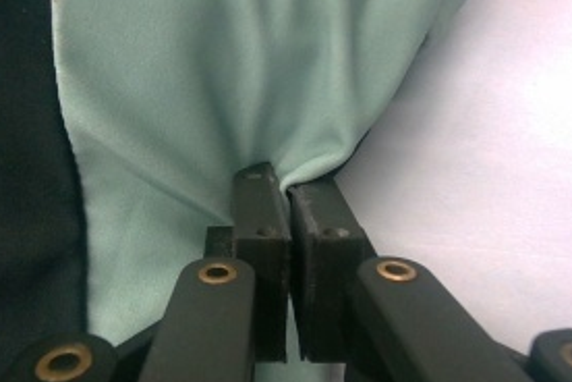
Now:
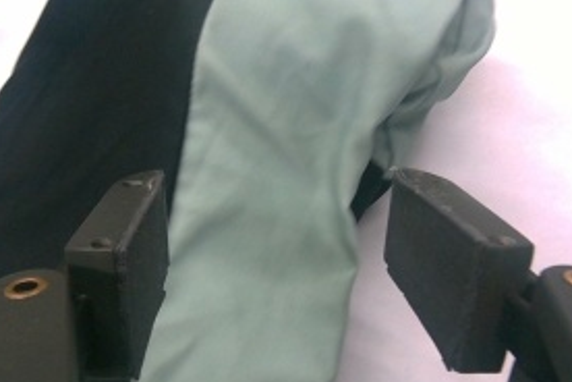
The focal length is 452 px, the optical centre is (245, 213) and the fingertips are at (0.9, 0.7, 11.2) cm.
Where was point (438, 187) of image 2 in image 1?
[310, 184]
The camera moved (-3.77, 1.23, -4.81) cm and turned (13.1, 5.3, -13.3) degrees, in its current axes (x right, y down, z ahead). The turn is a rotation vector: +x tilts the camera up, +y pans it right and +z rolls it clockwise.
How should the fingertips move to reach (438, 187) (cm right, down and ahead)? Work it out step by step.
Same point in image 1: (310, 184)
Lens distortion: small
Corrected for the turn = (310, 184) rotated by (-13.1, -5.3, 13.3) degrees = (261, 298)
Disparity in x = 261 - 438 = -177 px
Pixels from centre = 261 - 245 = 16 px
Depth = (focal length * move right - pixels from centre * move ahead) / disparity = (452 * (-3.77) - 16 * (-4.81)) / (-177) = (-1704.04 - (-76.96)) / (-177) = -1627.08 / (-177) = 9.2 cm
Right of the camera = (x - centre x) * depth / focal length = (438 - 245) * 9.2 / 452 = 3.9 cm
Down from the camera = (y - centre y) * depth / focal length = (187 - 213) * 9.2 / 452 = -0.5 cm
From the fingertips = (right, down, depth) - fingertips = (3.9, -0.5, 9.2) - (0.9, 0.7, 11.2) = (3.0, -1.2, -2.0) cm
Between the fingers? maybe
